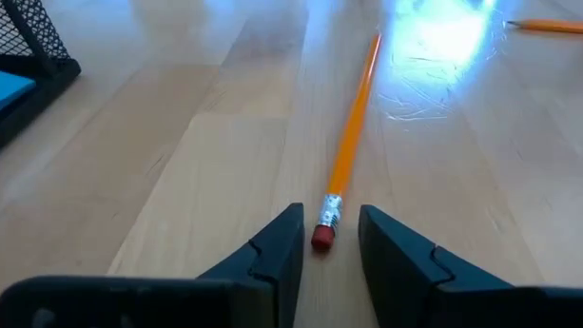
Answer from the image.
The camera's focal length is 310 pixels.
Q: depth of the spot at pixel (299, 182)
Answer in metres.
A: The camera is 0.131 m from the spot at pixel (299, 182).
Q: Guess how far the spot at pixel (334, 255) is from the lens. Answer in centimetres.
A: It's roughly 10.7 cm from the lens.
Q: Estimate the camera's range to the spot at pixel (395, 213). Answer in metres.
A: It's about 0.118 m away.
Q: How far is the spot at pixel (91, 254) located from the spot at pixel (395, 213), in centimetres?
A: The distance is about 11.1 cm.
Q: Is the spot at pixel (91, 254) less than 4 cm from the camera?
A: Nope
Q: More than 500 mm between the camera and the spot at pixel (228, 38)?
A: Nope
